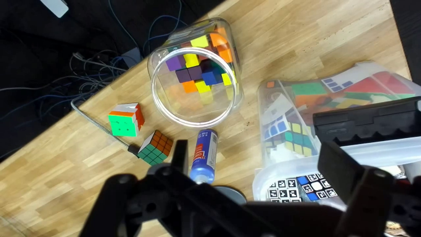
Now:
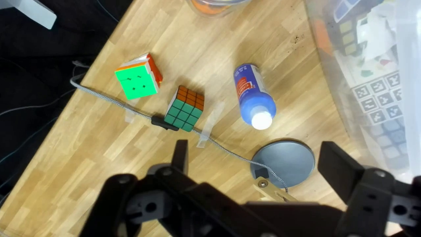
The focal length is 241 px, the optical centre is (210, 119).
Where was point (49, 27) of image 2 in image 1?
[59, 16]
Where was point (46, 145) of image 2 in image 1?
[36, 142]
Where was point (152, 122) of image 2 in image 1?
[128, 150]
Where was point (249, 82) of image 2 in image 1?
[203, 151]
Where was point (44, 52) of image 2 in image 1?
[49, 34]
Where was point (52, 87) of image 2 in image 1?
[48, 66]
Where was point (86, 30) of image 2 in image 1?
[93, 27]
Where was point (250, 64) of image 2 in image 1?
[211, 131]
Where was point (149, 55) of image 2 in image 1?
[138, 105]
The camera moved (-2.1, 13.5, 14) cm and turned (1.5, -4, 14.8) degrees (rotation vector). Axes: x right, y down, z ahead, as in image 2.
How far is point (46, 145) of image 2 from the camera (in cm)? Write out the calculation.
Same point in image 1: (36, 142)
Lens distortion: small
With the camera's turn undone = (36, 142) rotated by (-1.5, 4, -14.8) degrees = (71, 187)
Parallax in y = 187 - 145 = 42 px
Pixels from centre = 187 - 119 = 68 px
Depth = (focal length × move down - pixels from centre × move ahead) / parallax = (241 × 13.5 - 68 × 14) / 42 = (3253.5 - 952) / 42 = 2301.5 / 42 = 54.8 cm
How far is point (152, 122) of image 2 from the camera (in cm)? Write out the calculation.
Same point in image 1: (128, 150)
Lens distortion: small
With the camera's turn undone = (128, 150) rotated by (-1.5, 4, -14.8) degrees = (157, 173)
Parallax in y = 173 - 122 = 51 px
Pixels from centre = 173 - 119 = 54 px
Depth = (focal length × move down - pixels from centre × move ahead) / parallax = (241 × 13.5 - 54 × 14) / 51 = (3253.5 - 756) / 51 = 2497.5 / 51 = 49.0 cm
